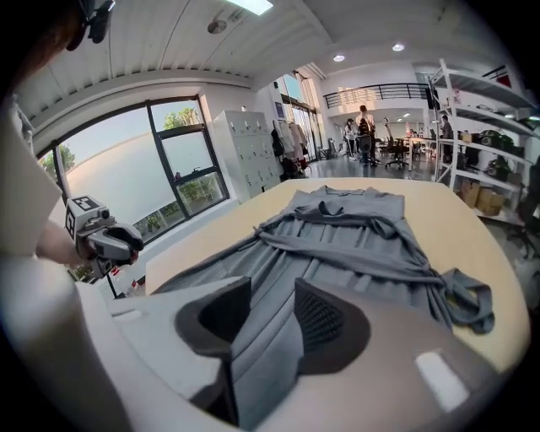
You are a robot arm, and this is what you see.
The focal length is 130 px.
The spot at (380, 218) sits 0.8 ft from the camera.
Relative to the camera, the spot at (198, 267) sits at a depth of 0.9 ft.
The distance between the camera and the spot at (317, 118) comes out to 16.6 ft.
By my estimate, the spot at (168, 126) is 4.9 ft from the camera.
The distance from the spot at (256, 180) to the spot at (289, 233) is 6.6 ft.
The straight-line distance between the spot at (380, 218) and the spot at (370, 134) is 11.9 ft.
In camera coordinates, the spot at (370, 134) has a depth of 7.6 ft.
